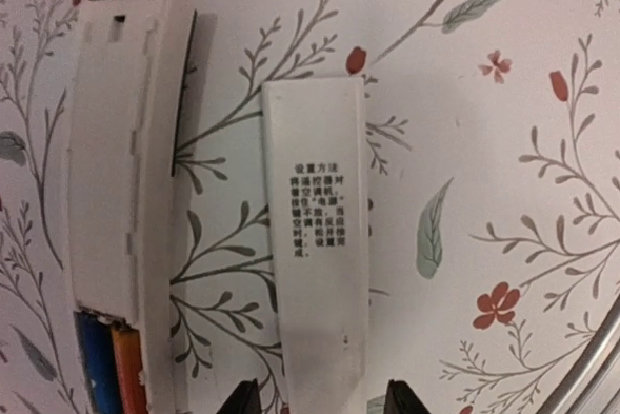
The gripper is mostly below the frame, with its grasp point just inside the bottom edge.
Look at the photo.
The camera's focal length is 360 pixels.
**For the blue battery @ column 95, row 334, what's the left/right correction for the gripper? Roughly is fine. Don't use digits.**
seven centimetres to the left

**What planar move lines the claw up with the orange battery @ column 125, row 339, no forward motion? Roughly is fine. Don't use digits.**
six centimetres to the left, one centimetre up

